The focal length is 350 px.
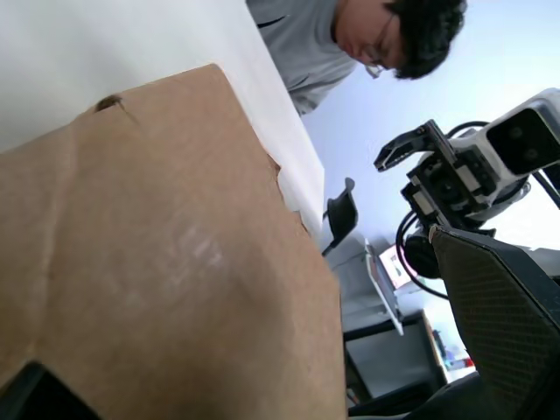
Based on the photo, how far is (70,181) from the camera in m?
0.066

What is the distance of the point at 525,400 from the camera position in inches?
2.45

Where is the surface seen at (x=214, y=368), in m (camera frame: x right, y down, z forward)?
(-0.014, 0.034, 0.073)

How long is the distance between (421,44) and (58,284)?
933mm

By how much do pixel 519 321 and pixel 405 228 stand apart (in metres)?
0.308

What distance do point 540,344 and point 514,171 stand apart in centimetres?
22.7

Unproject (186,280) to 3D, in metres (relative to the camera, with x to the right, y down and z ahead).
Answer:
(-0.020, 0.015, 0.074)

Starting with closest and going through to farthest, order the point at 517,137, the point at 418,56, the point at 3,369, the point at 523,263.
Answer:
the point at 3,369 < the point at 523,263 < the point at 517,137 < the point at 418,56

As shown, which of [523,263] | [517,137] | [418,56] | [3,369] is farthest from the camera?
[418,56]

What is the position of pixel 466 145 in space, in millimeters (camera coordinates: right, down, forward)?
(144, -50, 263)

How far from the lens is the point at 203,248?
3.16 inches

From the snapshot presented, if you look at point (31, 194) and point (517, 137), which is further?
point (517, 137)

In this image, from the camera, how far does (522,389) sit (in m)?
0.063

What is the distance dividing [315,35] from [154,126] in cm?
91.3

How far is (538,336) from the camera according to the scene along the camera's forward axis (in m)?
0.060

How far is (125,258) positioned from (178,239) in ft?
0.041

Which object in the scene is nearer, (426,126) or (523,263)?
(523,263)

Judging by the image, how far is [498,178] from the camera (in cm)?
24.9

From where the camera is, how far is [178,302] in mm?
71

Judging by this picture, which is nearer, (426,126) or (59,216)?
(59,216)

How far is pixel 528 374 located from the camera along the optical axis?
6.1 cm

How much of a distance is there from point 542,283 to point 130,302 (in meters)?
0.078

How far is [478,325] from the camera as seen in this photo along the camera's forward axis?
0.077 m
